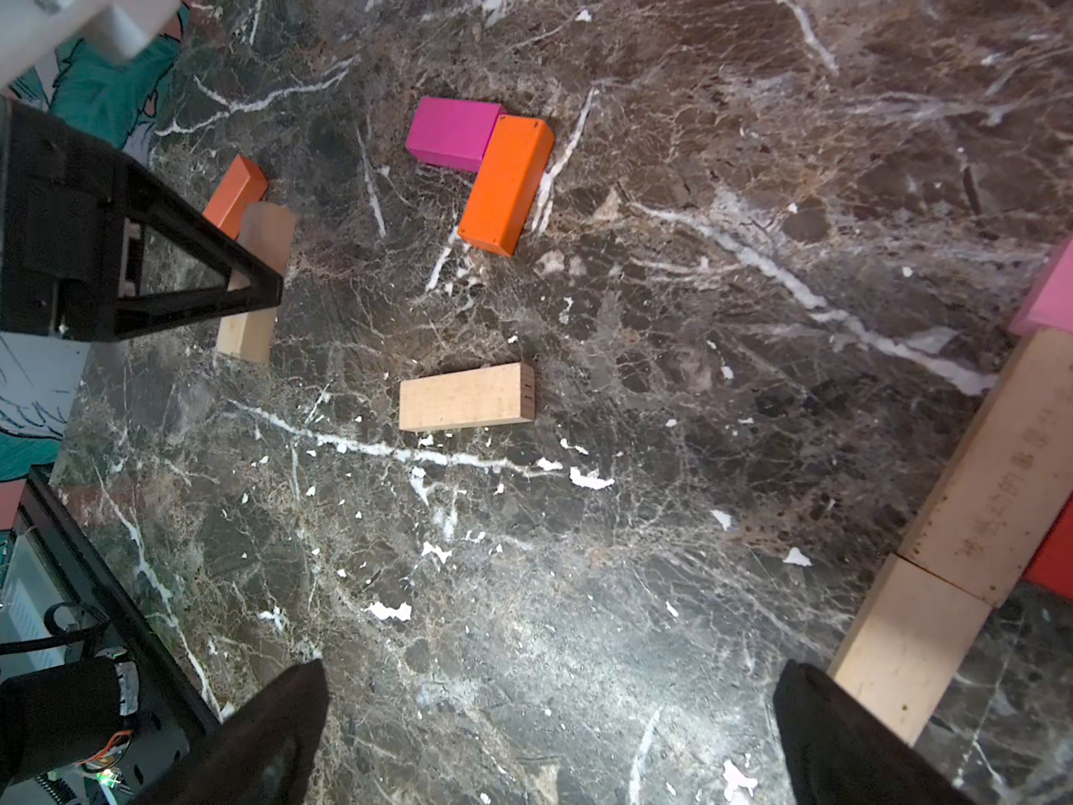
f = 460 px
1. Teleop here, how wide is the loose tan block so I can set the jaws, in meters?
0.026 m
2. Compute the depth of the loose tan block in camera coordinates.
[a] 0.229 m
[b] 0.154 m
[c] 0.340 m
[a]
